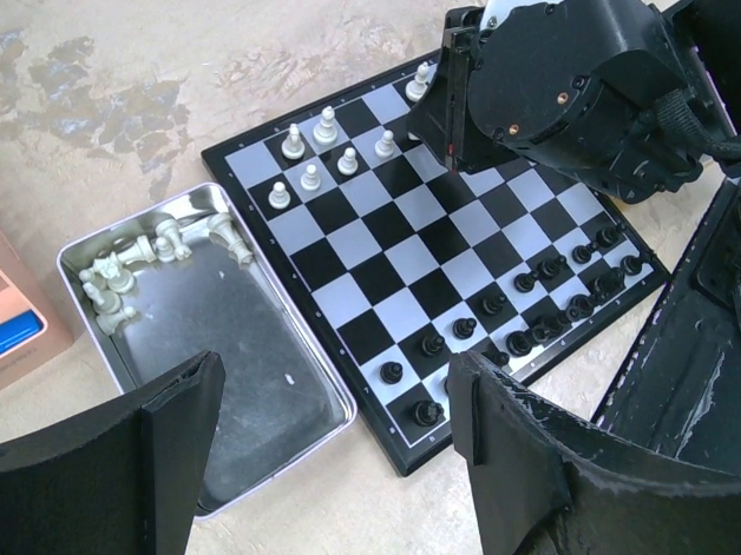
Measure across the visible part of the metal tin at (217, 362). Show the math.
True size ≈ 19.8 cm
Opposite edges: (127, 218), (284, 469)
Size in pixels = √((284 − 127)² + (469 − 218)²) = 296 px
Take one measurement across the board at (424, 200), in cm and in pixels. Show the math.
True size ≈ 28.1 cm
Opposite edges: (353, 86), (536, 378)
Size in pixels = √((536 − 353)² + (378 − 86)²) = 345 px
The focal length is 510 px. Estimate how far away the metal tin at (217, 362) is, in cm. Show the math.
Depth = focal length × true size ÷ size in pixels = 510 × 19.8 ÷ 296 = 34.1 cm
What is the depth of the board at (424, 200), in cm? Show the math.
Depth = focal length × true size ÷ size in pixels = 510 × 28.1 ÷ 345 = 41.5 cm
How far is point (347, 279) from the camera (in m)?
0.375
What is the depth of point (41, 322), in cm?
32.3
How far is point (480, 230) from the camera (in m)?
0.407
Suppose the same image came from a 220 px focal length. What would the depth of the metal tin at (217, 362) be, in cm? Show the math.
Depth = focal length × true size ÷ size in pixels = 220 × 19.8 ÷ 296 = 14.7 cm
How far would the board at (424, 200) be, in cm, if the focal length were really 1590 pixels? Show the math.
Depth = focal length × true size ÷ size in pixels = 1590 × 28.1 ÷ 345 = 129.5 cm
